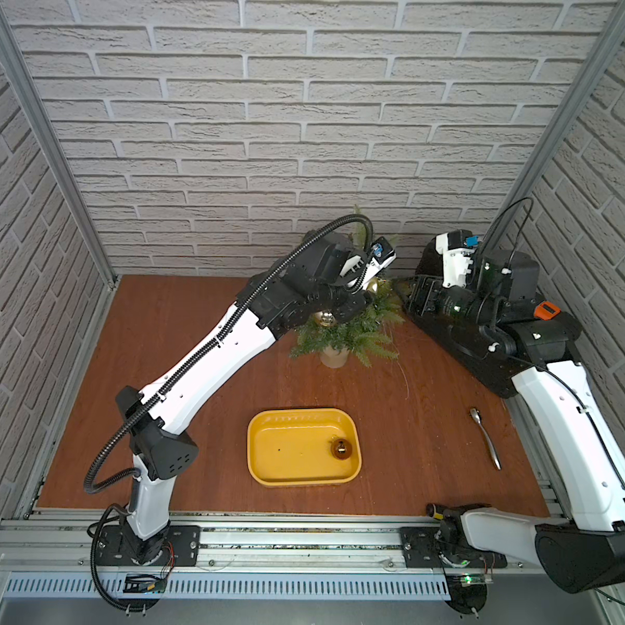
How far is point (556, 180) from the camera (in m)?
0.899
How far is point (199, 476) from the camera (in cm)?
84.6
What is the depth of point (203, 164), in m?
0.971
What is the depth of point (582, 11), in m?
0.722
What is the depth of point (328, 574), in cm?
74.0
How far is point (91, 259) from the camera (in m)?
1.160
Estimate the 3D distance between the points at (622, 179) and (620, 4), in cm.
32.2
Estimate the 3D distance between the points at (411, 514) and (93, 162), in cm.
112.5
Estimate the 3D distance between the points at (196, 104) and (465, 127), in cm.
63.8
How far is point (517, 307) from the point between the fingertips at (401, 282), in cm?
22.3
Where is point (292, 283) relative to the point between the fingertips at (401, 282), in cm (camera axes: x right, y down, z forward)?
-21.4, 1.7, -17.6
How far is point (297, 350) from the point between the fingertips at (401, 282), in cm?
32.7
